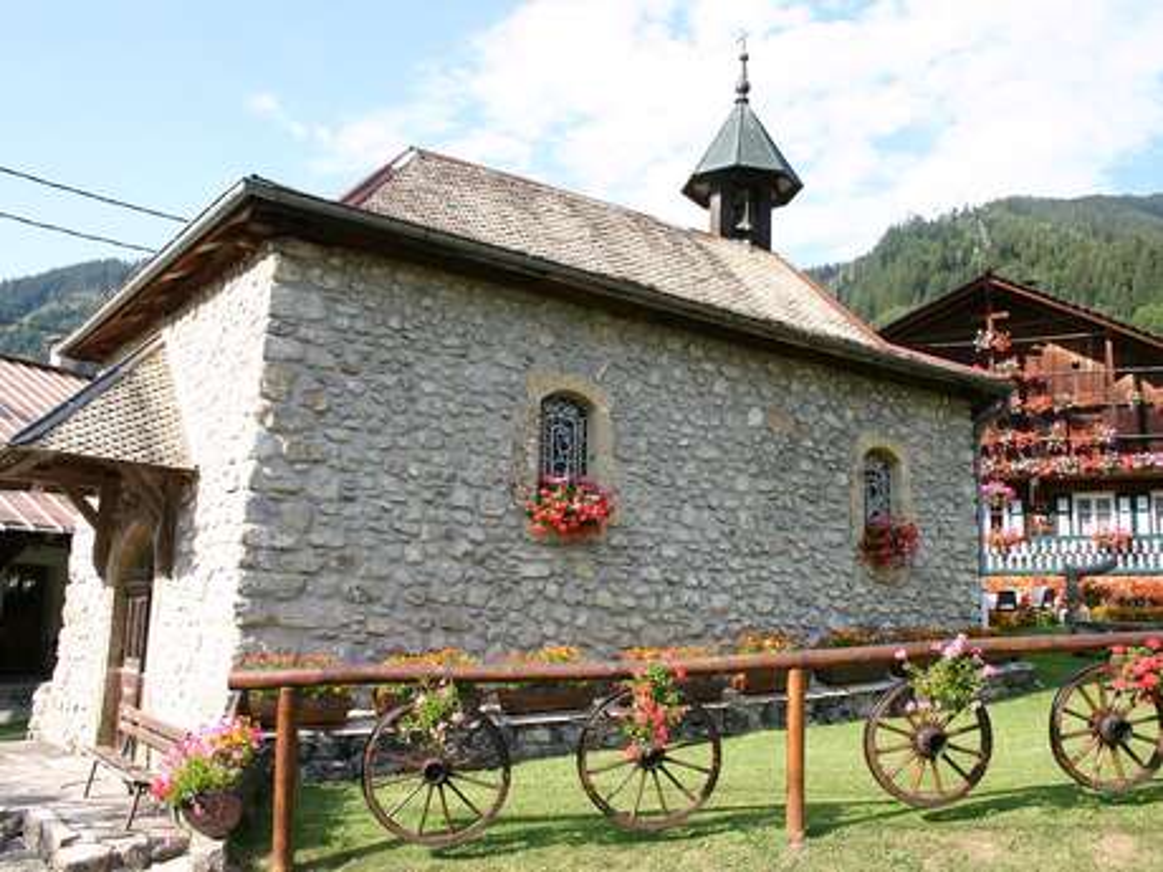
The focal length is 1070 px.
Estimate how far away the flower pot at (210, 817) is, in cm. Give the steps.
Opposite edges: (179, 814), (242, 814)
True span: about 33.5 cm
Span in pixels = 242 - 179 = 63 px
Distance = focal length * true span / span in pixels = 1070 * 33.5 / 63 = 569.0 cm
